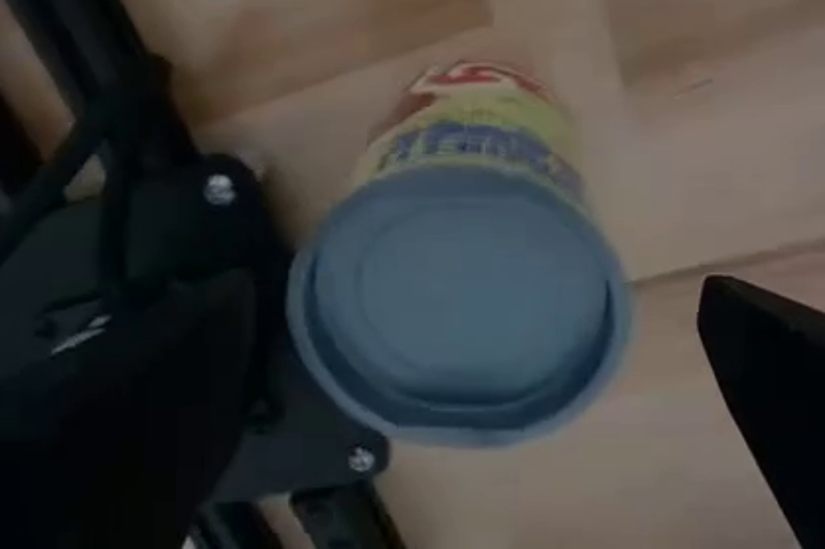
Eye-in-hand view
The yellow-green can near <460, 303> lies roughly 2 cm from the fingertips.
